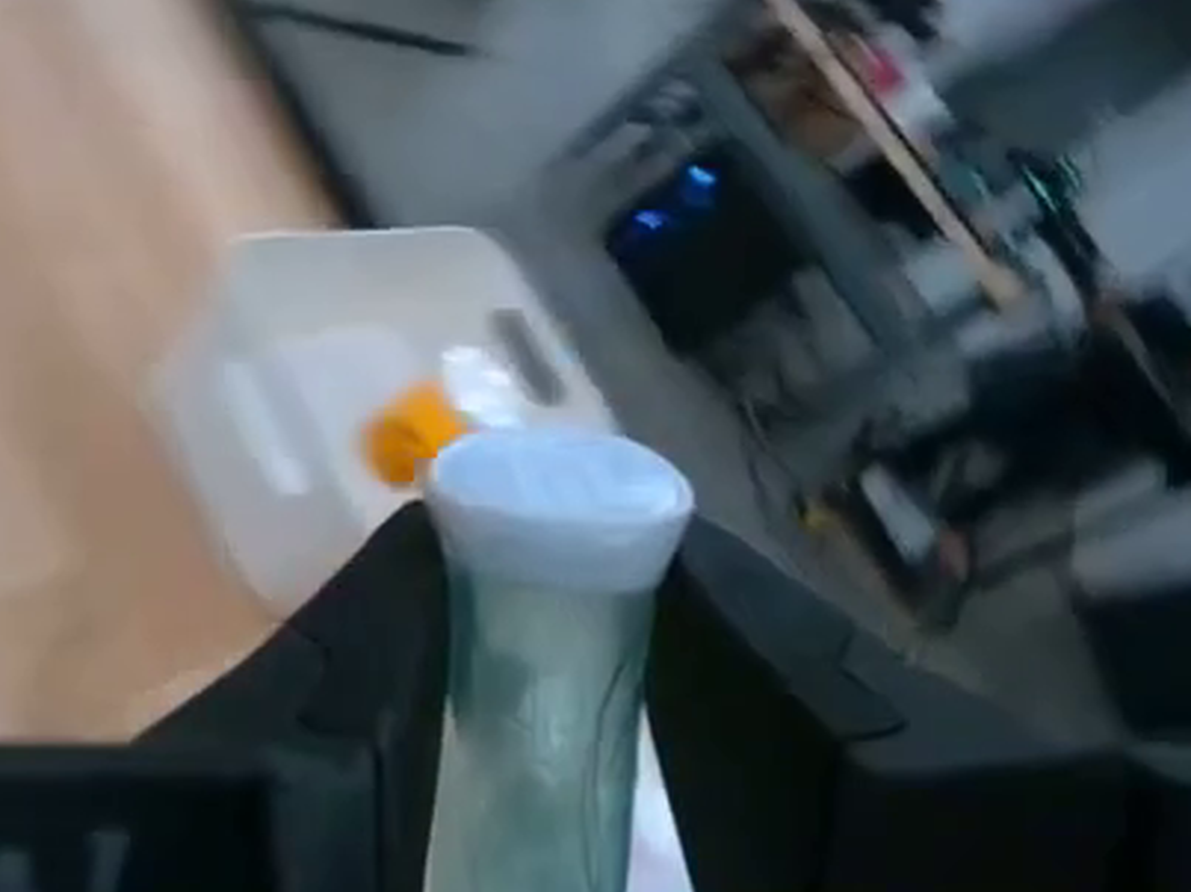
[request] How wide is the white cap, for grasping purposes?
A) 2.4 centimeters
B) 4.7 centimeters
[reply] A
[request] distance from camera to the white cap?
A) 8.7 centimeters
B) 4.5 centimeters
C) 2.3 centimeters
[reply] A
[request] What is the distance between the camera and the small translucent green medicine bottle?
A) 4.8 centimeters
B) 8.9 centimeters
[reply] B
